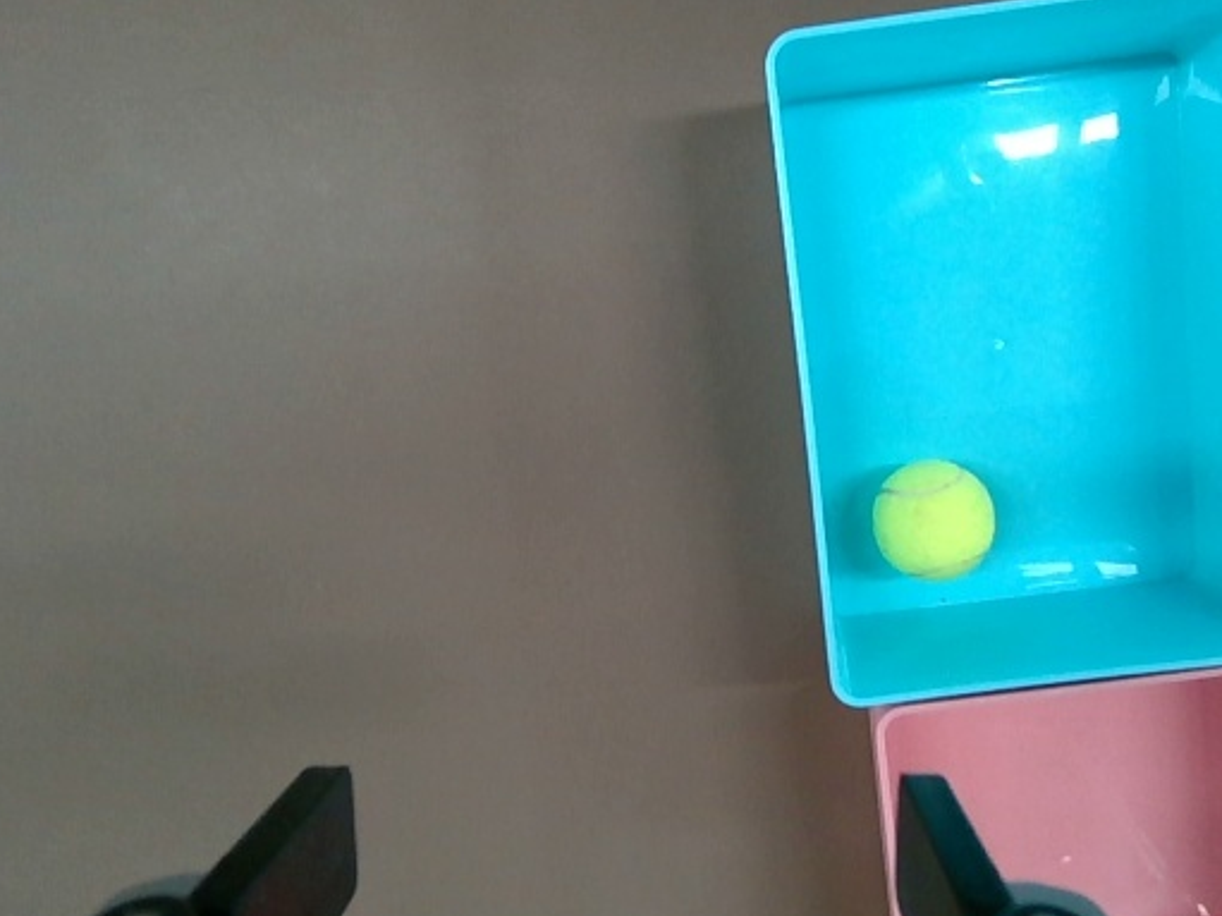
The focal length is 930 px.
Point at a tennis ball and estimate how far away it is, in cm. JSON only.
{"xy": [936, 520], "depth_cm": 49.3}
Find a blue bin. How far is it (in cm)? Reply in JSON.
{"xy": [1048, 197], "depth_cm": 51.8}
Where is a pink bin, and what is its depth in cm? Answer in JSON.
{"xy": [1192, 800], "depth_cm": 56.5}
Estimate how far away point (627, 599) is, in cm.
55.9
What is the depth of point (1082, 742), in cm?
56.1
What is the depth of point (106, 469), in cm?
55.4
